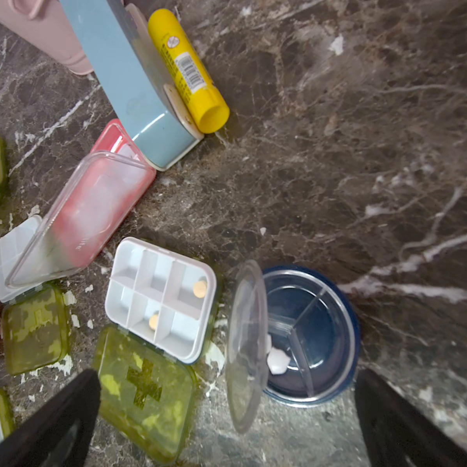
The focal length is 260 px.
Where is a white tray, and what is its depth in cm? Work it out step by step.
Position in the image: (156, 276)
Endpoints: (144, 339), (175, 253)
Size in pixels = sqrt((175 - 144)**2 + (339 - 253)**2) = 91 px
True size ~ 6.7 cm
Distance = focal length * true size / size in pixels = 260 * 6.7 / 91 = 19.1 cm
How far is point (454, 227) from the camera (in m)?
0.14
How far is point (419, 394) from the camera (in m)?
0.14
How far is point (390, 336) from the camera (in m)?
0.14
